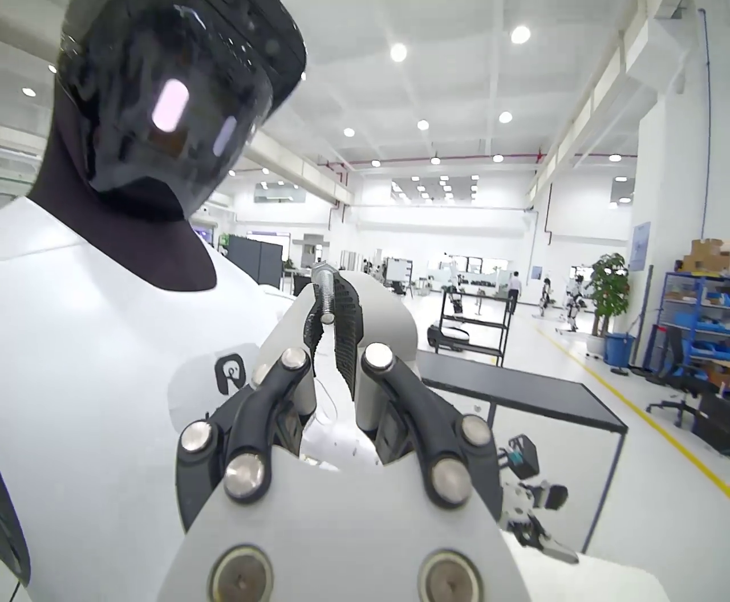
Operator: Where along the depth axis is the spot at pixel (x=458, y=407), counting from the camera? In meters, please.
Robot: 0.94
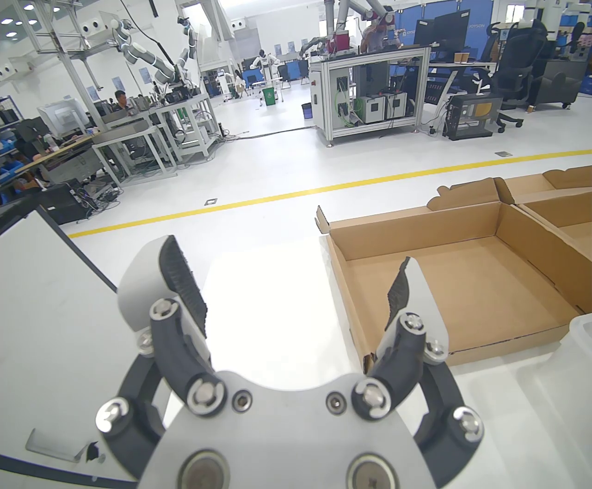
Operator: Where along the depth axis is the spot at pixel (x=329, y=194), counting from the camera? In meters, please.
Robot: 1.98
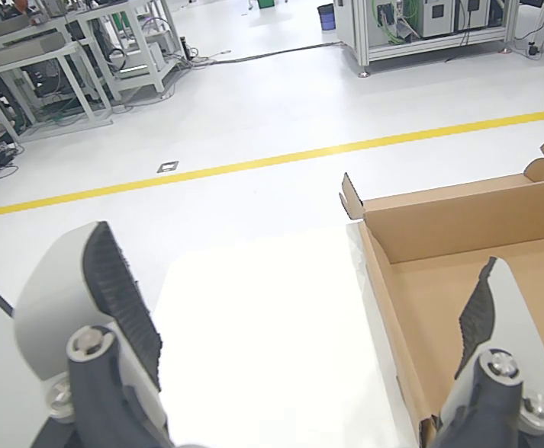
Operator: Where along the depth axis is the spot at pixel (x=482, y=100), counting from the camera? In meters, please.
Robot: 2.19
